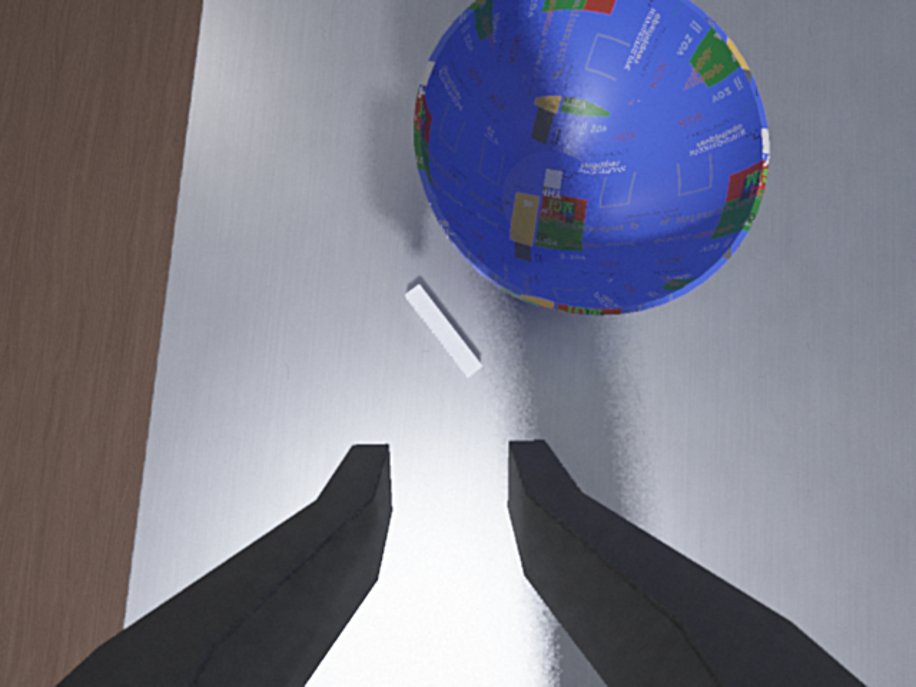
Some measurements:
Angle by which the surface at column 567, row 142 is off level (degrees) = 39
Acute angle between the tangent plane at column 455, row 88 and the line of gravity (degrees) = 28
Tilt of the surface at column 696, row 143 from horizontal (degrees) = 58
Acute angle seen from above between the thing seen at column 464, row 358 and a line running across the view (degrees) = 52
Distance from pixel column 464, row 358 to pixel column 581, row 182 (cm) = 14
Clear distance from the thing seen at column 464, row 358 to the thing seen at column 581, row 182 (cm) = 4
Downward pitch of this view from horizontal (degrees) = 85
